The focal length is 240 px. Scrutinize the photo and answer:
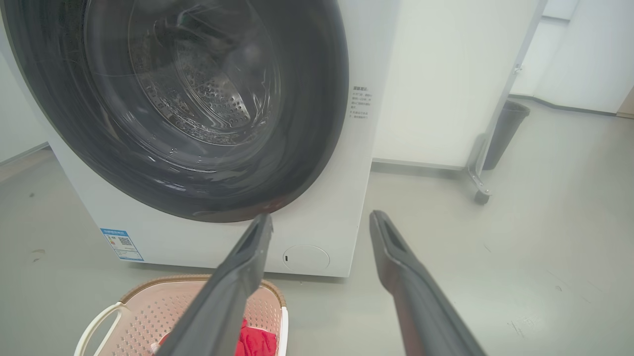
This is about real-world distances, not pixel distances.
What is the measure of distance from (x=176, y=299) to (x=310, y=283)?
11.54 inches

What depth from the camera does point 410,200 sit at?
0.91 m

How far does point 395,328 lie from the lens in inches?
20.39

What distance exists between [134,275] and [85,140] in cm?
36.6

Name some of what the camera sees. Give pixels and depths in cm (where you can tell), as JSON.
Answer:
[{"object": "dark bin", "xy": [505, 134]}, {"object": "basket", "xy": [148, 306], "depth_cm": 45.1}]

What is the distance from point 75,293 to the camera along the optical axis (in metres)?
0.54

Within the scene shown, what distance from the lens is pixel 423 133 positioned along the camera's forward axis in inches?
36.72

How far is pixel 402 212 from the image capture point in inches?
33.96

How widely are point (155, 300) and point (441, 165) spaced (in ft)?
3.42

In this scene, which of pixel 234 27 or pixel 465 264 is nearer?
pixel 234 27

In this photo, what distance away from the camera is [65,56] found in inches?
12.98

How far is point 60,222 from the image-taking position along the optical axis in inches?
28.68

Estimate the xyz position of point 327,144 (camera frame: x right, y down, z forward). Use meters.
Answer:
(0.015, -0.075, 0.349)

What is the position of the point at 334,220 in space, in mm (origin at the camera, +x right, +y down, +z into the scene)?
(35, 47, 482)

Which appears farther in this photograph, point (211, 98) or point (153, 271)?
point (153, 271)

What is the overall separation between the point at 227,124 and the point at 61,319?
55.6 cm

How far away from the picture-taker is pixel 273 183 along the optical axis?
1.298 feet
